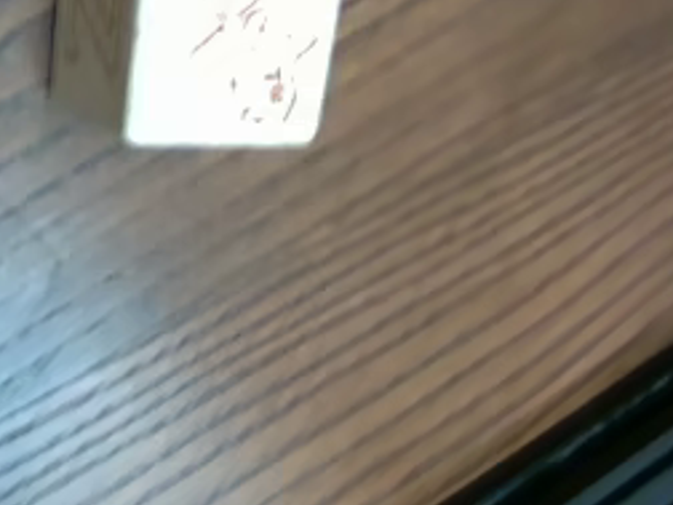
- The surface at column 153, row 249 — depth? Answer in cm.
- 14.8 centimetres, roughly.
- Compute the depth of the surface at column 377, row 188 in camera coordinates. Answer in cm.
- The surface at column 377, row 188 sits about 17.4 centimetres away.
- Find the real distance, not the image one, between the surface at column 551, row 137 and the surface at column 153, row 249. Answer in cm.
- Roughly 9.5 centimetres in a straight line.
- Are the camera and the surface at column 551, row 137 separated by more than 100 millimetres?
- Yes.
